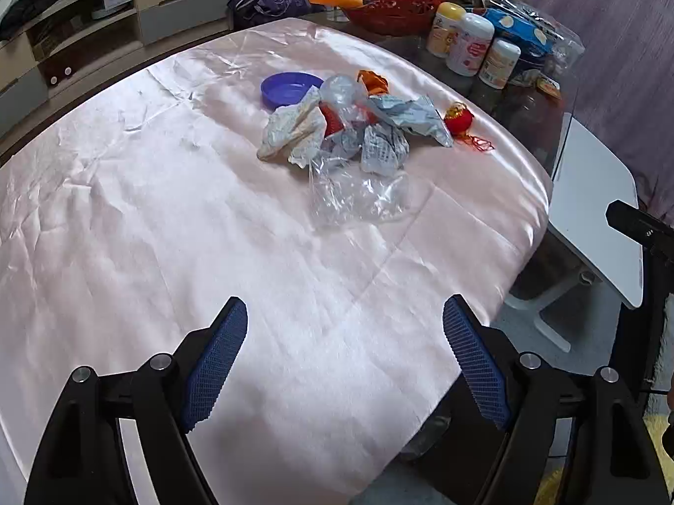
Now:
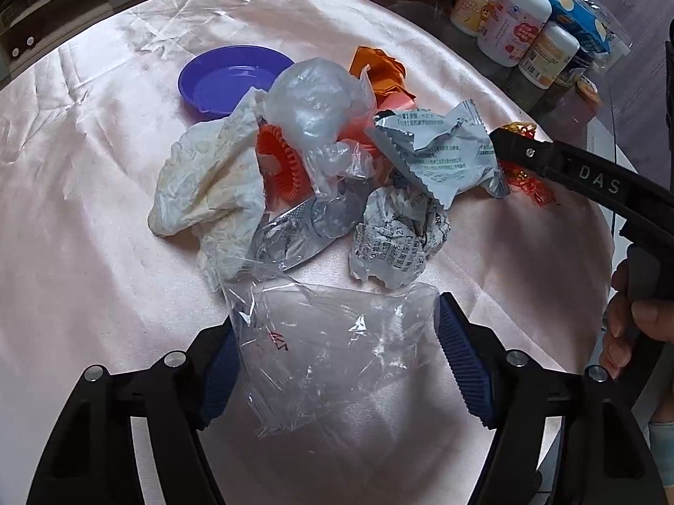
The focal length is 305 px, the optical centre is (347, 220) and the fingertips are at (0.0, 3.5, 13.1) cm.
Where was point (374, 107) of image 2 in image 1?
[367, 95]
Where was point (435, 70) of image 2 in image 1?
[408, 82]
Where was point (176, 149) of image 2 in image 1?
[274, 116]
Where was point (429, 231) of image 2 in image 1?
[396, 143]
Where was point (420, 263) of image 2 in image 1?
[393, 158]
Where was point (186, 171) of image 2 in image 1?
[285, 120]
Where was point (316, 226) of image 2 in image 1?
[344, 145]
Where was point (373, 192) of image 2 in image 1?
[367, 127]
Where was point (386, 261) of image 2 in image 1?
[376, 158]
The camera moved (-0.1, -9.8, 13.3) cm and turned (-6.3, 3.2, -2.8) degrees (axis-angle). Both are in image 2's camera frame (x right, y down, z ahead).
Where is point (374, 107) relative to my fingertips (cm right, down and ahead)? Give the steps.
Same point in image 1: (367, 95)
Lens distortion: too large to triangulate
Estimated depth ≈ 11.5 cm
Right of the camera ≈ 1.1 cm
Down from the camera ≈ -4.5 cm
Offset = (right, down, depth) − fingertips = (1.1, -4.5, 11.5) − (0.0, 3.5, 13.1) = (1.1, -8.0, -1.6) cm
Would the fingertips close on that exact spot? no
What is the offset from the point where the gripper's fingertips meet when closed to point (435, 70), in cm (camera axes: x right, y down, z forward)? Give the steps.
Same point in image 1: (408, 82)
Lens distortion: significant, but it mostly cancels in the depth
Corrected for the turn = (408, 82) rotated by (6.3, -3.2, 2.8) degrees = (401, 44)
Shift in x = 401 − 435 = -34 px
Pixels from centre = 401 − 347 = 54 px
Depth = (focal length × move right − pixels from centre × move ahead) ÷ shift = (305 × (-0.1) − 54 × 13.3) ÷ (-34) = (-30.5 − 718.2) ÷ (-34) = -748.7 ÷ (-34) = 22.0 cm
Right of the camera ≈ 7.2 cm
Down from the camera ≈ -12.2 cm
Offset = (right, down, depth) − fingertips = (7.2, -12.2, 22.0) − (0.0, 3.5, 13.1) = (7.2, -15.7, 8.9) cm
Would the fingertips close on that exact spot? no
